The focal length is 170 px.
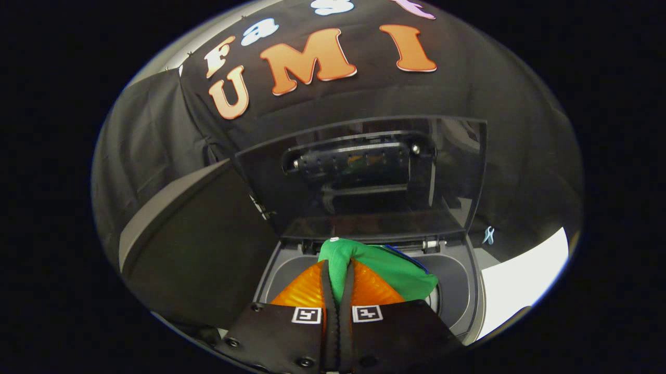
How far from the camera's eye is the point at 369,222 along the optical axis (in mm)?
287

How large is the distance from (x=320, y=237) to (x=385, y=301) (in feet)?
0.841

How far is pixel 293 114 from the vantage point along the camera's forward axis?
2.256 feet

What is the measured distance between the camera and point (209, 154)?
0.923 metres

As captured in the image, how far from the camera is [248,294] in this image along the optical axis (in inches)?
9.78

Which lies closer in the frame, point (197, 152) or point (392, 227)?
point (392, 227)

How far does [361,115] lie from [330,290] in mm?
698

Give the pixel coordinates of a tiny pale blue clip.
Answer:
(488, 235)

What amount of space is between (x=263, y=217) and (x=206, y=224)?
0.150 m

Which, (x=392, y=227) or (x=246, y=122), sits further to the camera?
(x=246, y=122)

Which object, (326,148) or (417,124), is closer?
(417,124)

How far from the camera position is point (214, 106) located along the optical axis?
0.723 m

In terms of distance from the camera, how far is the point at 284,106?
2.182 feet

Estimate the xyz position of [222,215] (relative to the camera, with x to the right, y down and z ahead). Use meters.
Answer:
(-0.208, 0.045, 0.256)

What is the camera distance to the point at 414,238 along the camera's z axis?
10.53 inches

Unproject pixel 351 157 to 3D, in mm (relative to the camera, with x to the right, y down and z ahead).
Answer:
(18, -58, 225)

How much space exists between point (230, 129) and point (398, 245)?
3.603 ft

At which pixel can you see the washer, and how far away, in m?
[463, 291], 0.160 m

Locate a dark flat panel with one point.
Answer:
[192, 244]

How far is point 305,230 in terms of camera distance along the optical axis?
33.2 centimetres
